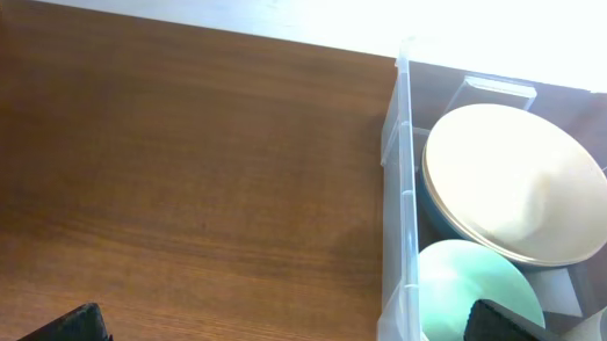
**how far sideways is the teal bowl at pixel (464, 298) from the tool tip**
The side-to-side move that centers the gripper on the teal bowl at pixel (464, 298) is 17.5 cm to the right.

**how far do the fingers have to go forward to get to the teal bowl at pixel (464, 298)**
The forward offset of the teal bowl at pixel (464, 298) from the gripper's fingertips along the tool axis is 22.0 cm.

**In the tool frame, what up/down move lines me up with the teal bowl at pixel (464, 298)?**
The up/down move of the end effector in its own frame that lines it up with the teal bowl at pixel (464, 298) is 19.3 cm down.

